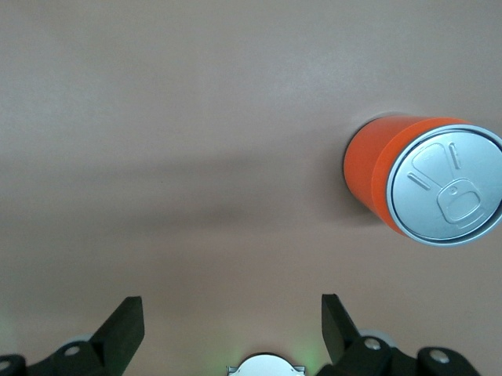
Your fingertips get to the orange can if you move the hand 23.6 cm to the right, 5.4 cm up and 23.3 cm forward.
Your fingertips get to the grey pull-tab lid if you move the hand 26.2 cm to the right, 4.5 cm up and 23.1 cm forward.
